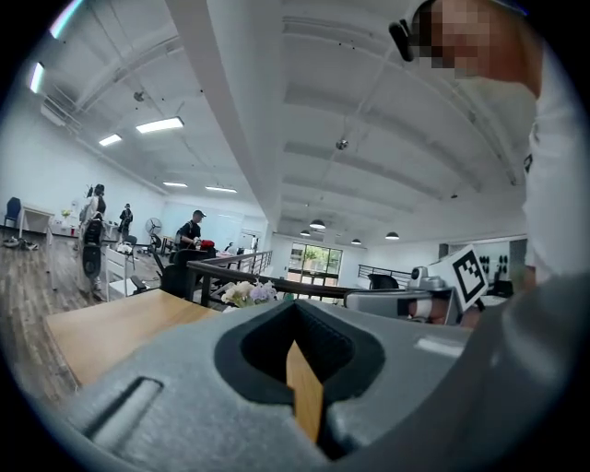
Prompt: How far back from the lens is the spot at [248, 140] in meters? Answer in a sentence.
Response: It's roughly 1.21 meters from the lens.

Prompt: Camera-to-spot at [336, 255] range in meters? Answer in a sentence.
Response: Its depth is about 6.29 meters.

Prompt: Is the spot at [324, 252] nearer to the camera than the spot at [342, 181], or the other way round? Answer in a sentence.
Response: I'd say the spot at [342, 181].

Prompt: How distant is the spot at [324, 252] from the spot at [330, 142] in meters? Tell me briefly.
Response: Close to 4.59 meters.

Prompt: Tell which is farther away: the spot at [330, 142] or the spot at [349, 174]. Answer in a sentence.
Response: That would be the spot at [349, 174].

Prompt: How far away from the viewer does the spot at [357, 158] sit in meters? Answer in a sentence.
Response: The depth is 3.08 meters.

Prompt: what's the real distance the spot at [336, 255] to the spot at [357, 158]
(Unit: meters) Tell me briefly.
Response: Looks like 4.39 meters.

